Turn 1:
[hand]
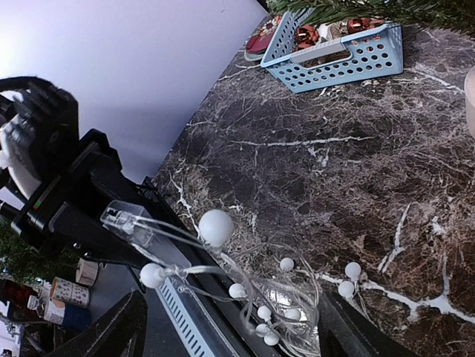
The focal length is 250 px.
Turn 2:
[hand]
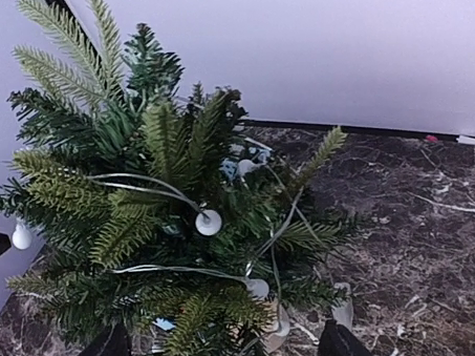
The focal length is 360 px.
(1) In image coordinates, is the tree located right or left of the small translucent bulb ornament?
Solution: left
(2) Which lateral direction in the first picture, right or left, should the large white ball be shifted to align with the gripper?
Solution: right
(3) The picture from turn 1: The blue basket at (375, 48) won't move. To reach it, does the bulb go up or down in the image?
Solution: up
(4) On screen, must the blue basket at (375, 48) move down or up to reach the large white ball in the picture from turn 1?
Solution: down
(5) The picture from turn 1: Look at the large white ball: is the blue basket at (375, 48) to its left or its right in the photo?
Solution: right
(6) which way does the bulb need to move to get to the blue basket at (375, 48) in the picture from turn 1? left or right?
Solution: right
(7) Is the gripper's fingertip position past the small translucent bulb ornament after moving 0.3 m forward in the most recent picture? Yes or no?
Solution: Yes
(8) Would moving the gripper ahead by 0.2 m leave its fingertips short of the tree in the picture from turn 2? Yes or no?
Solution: No
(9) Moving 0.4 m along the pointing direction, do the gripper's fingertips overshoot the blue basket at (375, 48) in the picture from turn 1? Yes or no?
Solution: Yes
